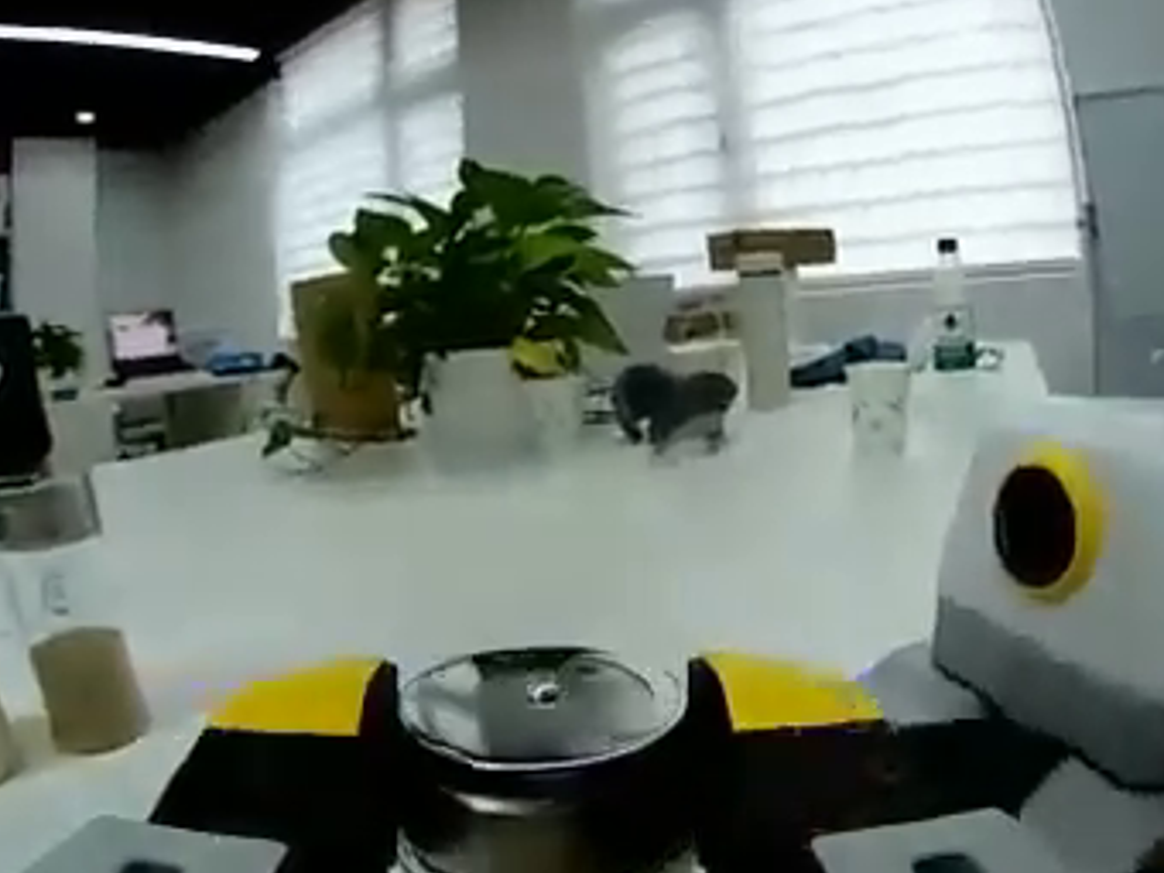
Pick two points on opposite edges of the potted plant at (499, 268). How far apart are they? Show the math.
True size ≈ 33.0 cm
Edge pixels: (394, 381), (576, 186)
Size in the image = √((576 − 394)² + (381 − 186)²) = 267 px
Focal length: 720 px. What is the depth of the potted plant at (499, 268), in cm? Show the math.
Distance = focal length × true size ÷ size in the image = 720 × 33.0 ÷ 267 = 89.0 cm
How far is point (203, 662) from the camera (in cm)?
33.6
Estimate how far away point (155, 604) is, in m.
0.415
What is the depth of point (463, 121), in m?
3.072
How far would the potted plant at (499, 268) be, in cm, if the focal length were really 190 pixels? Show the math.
Distance = focal length × true size ÷ size in the image = 190 × 33.0 ÷ 267 = 23.5 cm
